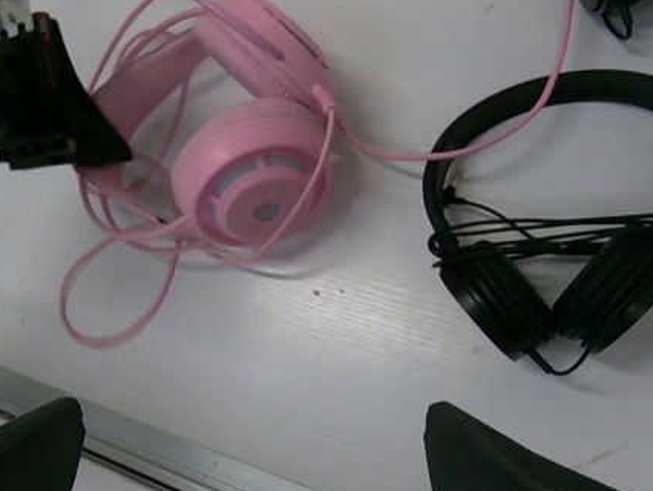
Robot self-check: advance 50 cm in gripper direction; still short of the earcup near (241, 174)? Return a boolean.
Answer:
False
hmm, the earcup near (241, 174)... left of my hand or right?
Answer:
left
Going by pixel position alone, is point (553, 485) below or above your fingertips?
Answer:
Below
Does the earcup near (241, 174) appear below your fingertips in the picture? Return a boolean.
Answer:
False
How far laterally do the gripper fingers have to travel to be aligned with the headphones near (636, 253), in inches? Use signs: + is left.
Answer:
-7.0
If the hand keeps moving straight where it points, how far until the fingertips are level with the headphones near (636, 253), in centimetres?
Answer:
13.4
